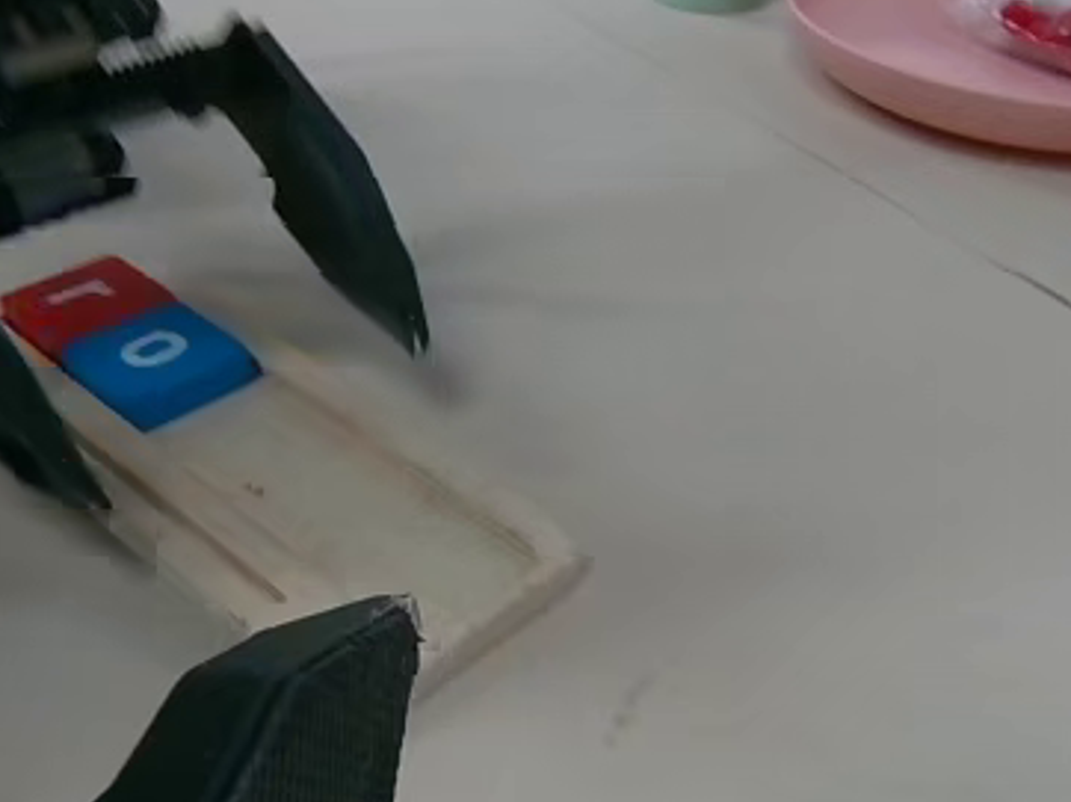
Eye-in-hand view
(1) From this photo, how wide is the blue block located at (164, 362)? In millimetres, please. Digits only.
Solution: 31
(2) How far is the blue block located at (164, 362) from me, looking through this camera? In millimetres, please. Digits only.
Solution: 259
